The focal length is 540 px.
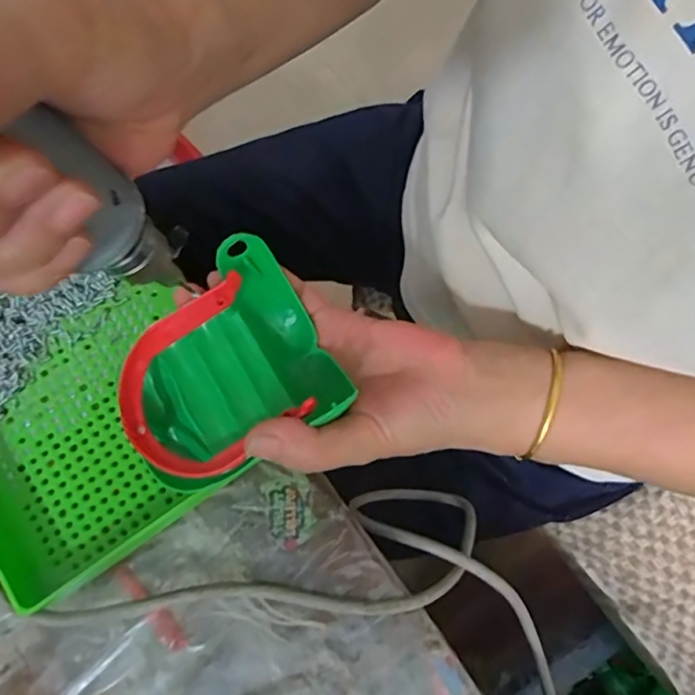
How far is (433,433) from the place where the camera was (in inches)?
10.25

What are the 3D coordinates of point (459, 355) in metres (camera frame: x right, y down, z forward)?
(0.057, 0.004, 0.275)

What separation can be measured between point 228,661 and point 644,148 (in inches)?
11.77

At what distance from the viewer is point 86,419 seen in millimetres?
311

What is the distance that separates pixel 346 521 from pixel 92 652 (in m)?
0.148

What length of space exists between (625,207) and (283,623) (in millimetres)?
255

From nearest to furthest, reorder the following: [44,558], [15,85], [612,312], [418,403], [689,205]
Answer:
[15,85] < [689,205] < [612,312] < [418,403] < [44,558]

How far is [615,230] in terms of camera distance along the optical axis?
0.208 m

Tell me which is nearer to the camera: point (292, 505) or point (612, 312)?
point (612, 312)

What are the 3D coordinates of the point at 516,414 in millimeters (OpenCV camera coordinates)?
(83, 33, 269)

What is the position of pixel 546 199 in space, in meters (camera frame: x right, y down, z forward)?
(0.084, -0.063, 0.231)

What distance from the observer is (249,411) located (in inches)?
9.94

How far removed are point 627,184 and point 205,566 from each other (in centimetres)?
27.2

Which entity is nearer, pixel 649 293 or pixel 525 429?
pixel 649 293

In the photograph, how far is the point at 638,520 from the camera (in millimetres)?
464

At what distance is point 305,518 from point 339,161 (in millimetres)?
322

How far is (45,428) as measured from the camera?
1.015ft

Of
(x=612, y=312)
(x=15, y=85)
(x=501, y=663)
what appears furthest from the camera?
(x=501, y=663)

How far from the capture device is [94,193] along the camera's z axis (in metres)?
0.138

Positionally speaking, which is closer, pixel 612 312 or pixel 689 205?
pixel 689 205

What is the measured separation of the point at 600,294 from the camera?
9.06 inches

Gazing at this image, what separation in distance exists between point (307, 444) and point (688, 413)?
18.2cm

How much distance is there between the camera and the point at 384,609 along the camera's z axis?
29.1 centimetres
